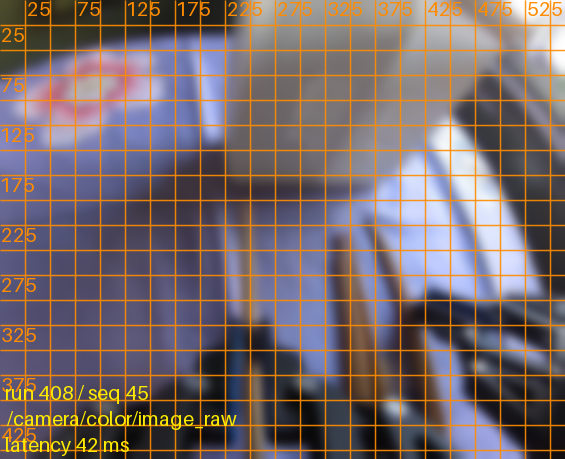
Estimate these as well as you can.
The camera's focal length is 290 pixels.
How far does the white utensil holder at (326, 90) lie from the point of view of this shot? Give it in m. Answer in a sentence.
From where the picture was taken, the white utensil holder at (326, 90) is about 0.130m away.
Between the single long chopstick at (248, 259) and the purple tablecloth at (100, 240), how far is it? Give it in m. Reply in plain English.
Straight-line distance, the purple tablecloth at (100, 240) to the single long chopstick at (248, 259): 0.093m.
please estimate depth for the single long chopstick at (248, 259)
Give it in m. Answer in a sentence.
Relative to the camera, the single long chopstick at (248, 259) sits at a depth of 0.140m.
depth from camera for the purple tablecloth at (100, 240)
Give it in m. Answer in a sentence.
In this image, the depth of the purple tablecloth at (100, 240) is roughly 0.149m.
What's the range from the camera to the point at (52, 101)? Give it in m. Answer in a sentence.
The distance from the camera to the point at (52, 101) comes out to 0.193m.
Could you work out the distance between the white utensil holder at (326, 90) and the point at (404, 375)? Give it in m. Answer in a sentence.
The white utensil holder at (326, 90) and the point at (404, 375) sit about 0.177m from each other.
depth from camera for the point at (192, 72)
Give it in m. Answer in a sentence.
The range from the camera to the point at (192, 72) is 0.247m.
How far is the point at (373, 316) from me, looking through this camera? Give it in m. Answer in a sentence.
The point at (373, 316) has a depth from the camera of 0.176m.
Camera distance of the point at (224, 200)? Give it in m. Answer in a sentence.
The point at (224, 200) appears at a camera distance of 0.185m.
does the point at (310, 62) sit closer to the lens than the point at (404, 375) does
yes
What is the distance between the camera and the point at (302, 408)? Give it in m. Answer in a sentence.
The depth at the point at (302, 408) is 0.069m.
